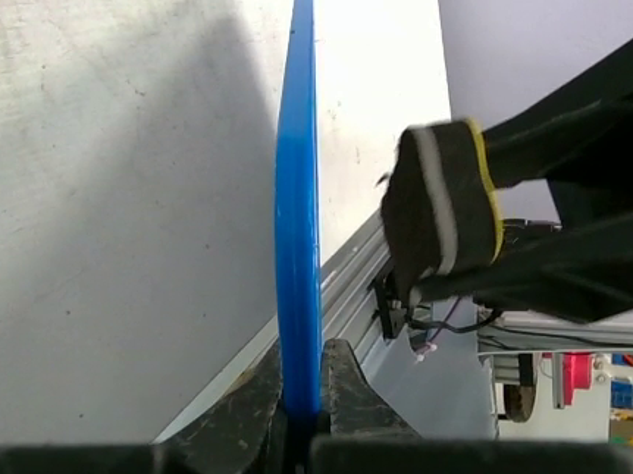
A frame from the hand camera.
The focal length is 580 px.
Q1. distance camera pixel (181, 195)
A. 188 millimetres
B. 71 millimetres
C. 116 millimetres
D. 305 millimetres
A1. D.

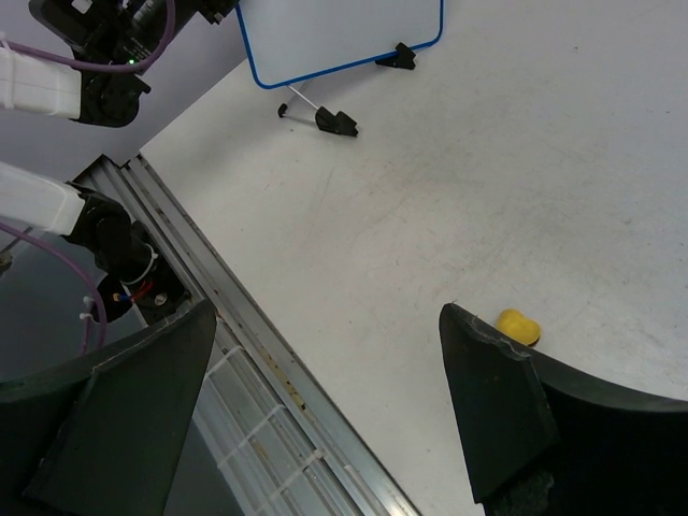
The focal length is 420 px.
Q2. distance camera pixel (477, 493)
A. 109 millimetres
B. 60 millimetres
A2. A.

